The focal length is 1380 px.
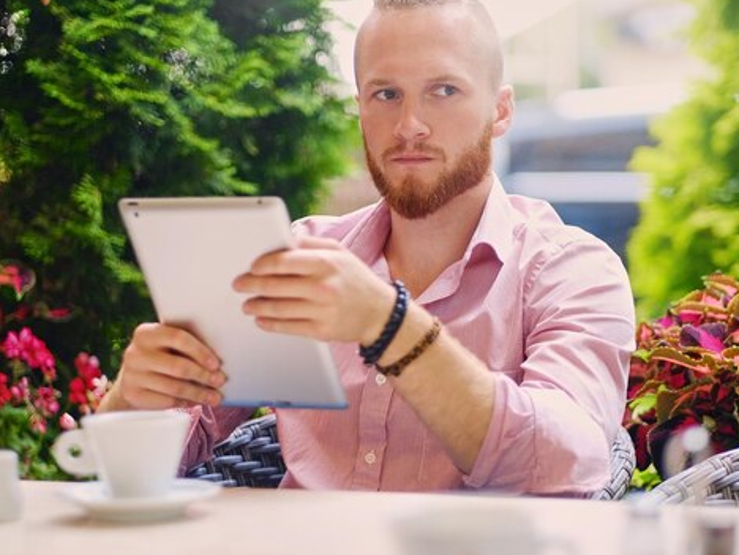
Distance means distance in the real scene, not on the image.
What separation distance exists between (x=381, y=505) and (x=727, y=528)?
1.69 feet

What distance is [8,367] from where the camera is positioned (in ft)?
13.1

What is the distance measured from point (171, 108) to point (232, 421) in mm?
1971

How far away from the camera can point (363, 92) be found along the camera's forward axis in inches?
83.7

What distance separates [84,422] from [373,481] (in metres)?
0.65

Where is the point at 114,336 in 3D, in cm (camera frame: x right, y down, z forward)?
(-74, 17, 402)

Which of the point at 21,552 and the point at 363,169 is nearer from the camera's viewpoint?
the point at 21,552

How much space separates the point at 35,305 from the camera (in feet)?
12.8

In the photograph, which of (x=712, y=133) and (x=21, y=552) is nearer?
(x=21, y=552)

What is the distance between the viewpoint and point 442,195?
6.76 ft

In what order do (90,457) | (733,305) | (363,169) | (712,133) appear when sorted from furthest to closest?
(363,169)
(712,133)
(733,305)
(90,457)

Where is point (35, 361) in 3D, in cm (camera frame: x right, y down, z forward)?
(-85, 21, 355)

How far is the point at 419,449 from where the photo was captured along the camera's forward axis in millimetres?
1933

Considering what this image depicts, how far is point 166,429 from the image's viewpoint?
139 cm

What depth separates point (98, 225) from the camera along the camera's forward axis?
3887mm

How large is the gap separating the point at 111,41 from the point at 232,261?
2635 millimetres

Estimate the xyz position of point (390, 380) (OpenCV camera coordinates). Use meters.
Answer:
(0.03, 0.12, 1.64)

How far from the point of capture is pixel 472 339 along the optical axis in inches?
77.5

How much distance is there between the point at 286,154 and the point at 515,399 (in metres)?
2.58

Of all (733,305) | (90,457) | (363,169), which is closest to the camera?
(90,457)

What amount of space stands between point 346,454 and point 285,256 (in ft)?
2.00

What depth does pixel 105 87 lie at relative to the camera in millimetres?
3847

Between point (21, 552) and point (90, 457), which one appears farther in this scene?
point (90, 457)
